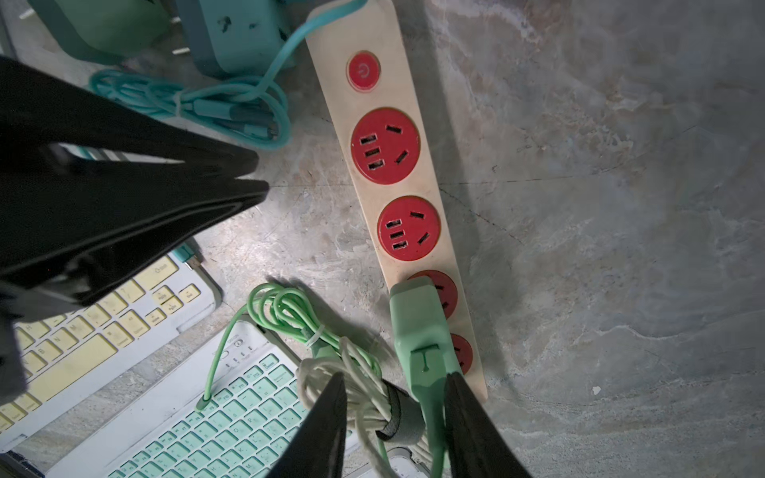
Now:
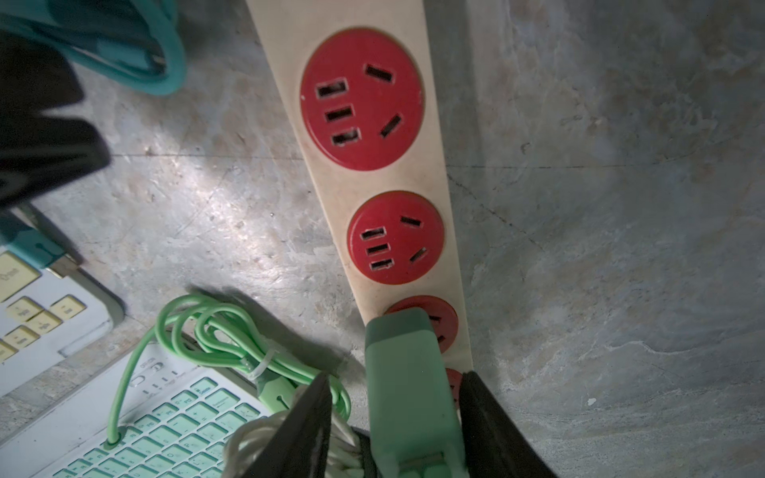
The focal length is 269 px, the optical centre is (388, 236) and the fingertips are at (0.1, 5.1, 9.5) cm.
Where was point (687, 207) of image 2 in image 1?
[630, 205]
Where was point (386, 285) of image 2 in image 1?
[403, 262]
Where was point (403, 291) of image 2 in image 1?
[415, 267]
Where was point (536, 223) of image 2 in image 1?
[512, 222]
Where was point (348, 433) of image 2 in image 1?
[379, 383]
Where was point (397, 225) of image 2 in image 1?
[408, 217]
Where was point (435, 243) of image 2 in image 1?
[434, 230]
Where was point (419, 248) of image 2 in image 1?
[424, 233]
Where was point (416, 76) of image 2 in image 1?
[415, 129]
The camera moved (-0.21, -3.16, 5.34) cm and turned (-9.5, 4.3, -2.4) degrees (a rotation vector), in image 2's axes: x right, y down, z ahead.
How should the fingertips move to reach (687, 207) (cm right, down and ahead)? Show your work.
Same point in image 1: (630, 205)
Lens distortion: small
Without the rotation = (630, 205) rotated by (9.5, -4.3, 2.4) degrees = (604, 172)
Parallax in x = 604 - 687 = -83 px
Pixels from centre = 604 - 388 = 216 px
Depth = (focal length · move right - pixels from centre · move ahead) / parallax = (269 · (-0.21) - 216 · 5.34) / (-83) = (-56.49 - 1153.44) / (-83) = -1209.93 / (-83) = 14.6 cm
Right of the camera = (x - centre x) · depth / focal length = (687 - 388) · 14.6 / 269 = 16.2 cm
Down from the camera = (y - centre y) · depth / focal length = (207 - 236) · 14.6 / 269 = -1.6 cm
Offset = (right, down, depth) - fingertips = (16.2, -1.6, 14.6) - (0.1, 5.1, 9.5) = (16.1, -6.7, 5.1) cm
Between the fingers? no
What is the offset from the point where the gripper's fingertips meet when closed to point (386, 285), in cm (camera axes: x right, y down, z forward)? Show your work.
Same point in image 1: (403, 262)
Lens distortion: small
Without the rotation = (403, 262) rotated by (9.5, -4.3, 2.4) degrees = (383, 217)
Parallax in y = 217 - 285 = -68 px
Pixels from centre = 217 - 236 = -19 px
Depth = (focal length · move down - pixels from centre · move ahead) / parallax = (269 · (-3.16) - (-19) · 5.34) / (-68) = (-850.04 - (-101.46)) / (-68) = -748.58 / (-68) = 11.0 cm
Right of the camera = (x - centre x) · depth / focal length = (386 - 388) · 11.0 / 269 = -0.1 cm
Down from the camera = (y - centre y) · depth / focal length = (285 - 236) · 11.0 / 269 = 2.0 cm
Offset = (right, down, depth) - fingertips = (-0.1, 2.0, 11.0) - (0.1, 5.1, 9.5) = (-0.2, -3.1, 1.5) cm
Between the fingers? no
